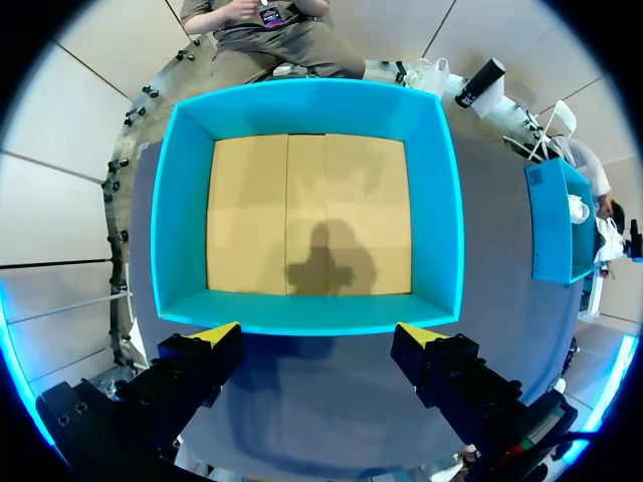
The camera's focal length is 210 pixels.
Operator: I want the one farther from the camera, the spot at pixel (322,179) or the spot at pixel (275,324). Tell me briefly.
Robot: The spot at pixel (322,179) sits farther back.
Operator: I want the one farther from the camera, the spot at pixel (350,167) or the spot at pixel (374,82). Tell me briefly.
Robot: The spot at pixel (350,167) sits farther back.
Operator: If you measured straight from the spot at pixel (255,154) to the spot at pixel (374,82) with a ruler, what would you get? Tell me briefly.
Robot: ~22.9 cm
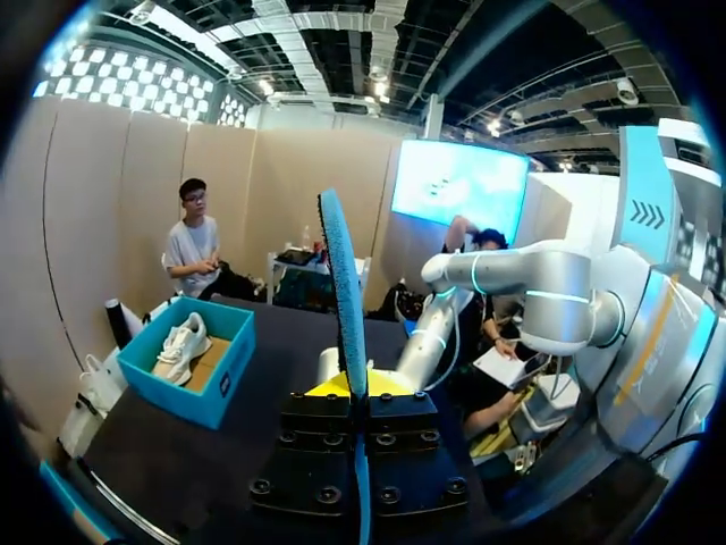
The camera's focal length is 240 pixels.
Operator: I want the one farther from the camera, the spot at pixel (263,214) or the spot at pixel (489,114). Tell me briefly.
Robot: The spot at pixel (489,114) sits farther back.
Operator: I want the one farther from the camera, the spot at pixel (481,95) or the spot at pixel (361,187). Tell me briefly.
Robot: The spot at pixel (481,95) sits farther back.
Operator: If you measured straight from the spot at pixel (233,182) to the spot at pixel (481,95) with a ruler, what would you get? Tell me briefly.
Robot: ~539.0 cm
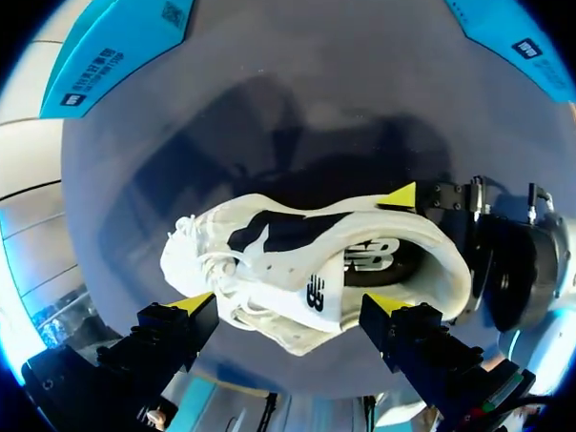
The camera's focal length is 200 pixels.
Operator: If you measured straight from the spot at pixel (347,219) to the spot at pixel (386,118) with a ruler, what would you get? Tell me briefly.
Robot: ~12.1 cm
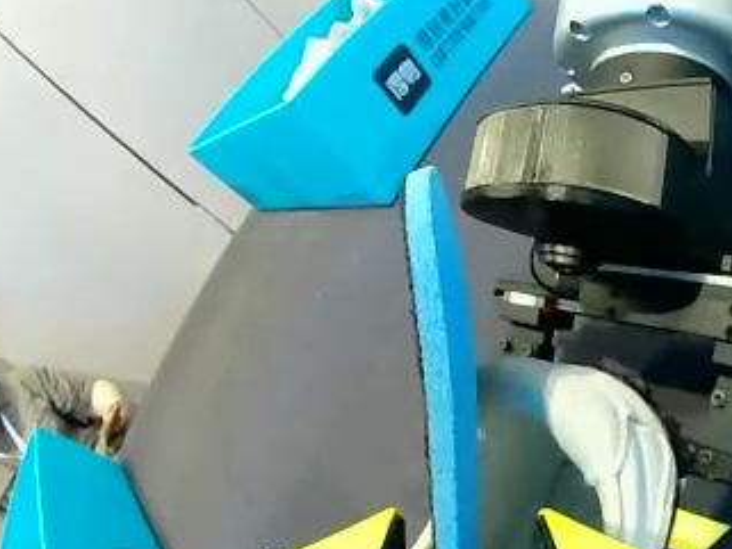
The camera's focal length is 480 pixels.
Operator: If you measured straight from the spot at pixel (350,128) to the spot at pixel (169,529) with a ruler, what would you get? Tell me briefly.
Robot: ~42.1 cm
